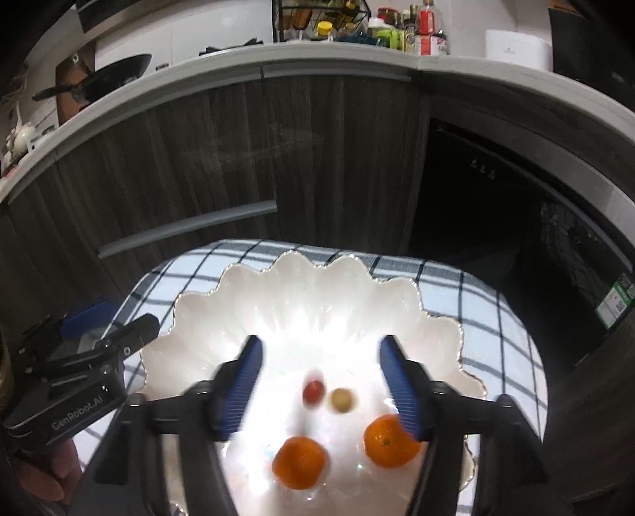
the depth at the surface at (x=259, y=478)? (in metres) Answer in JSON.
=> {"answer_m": 0.146}
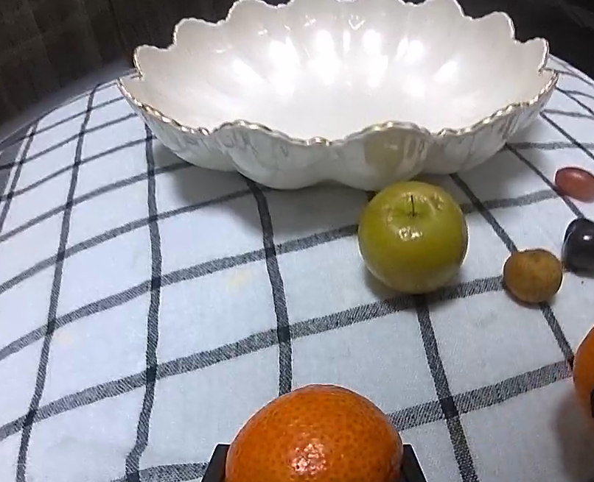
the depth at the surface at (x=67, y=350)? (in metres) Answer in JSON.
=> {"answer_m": 0.195}
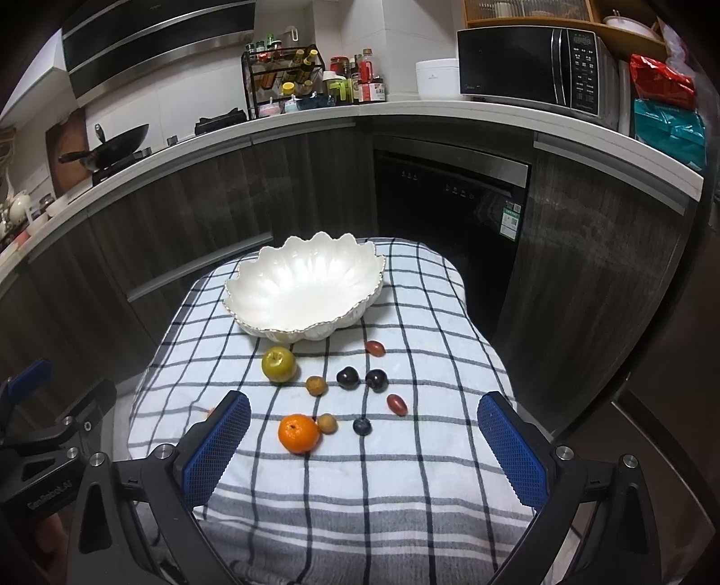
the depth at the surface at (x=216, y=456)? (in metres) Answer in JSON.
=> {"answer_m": 0.075}
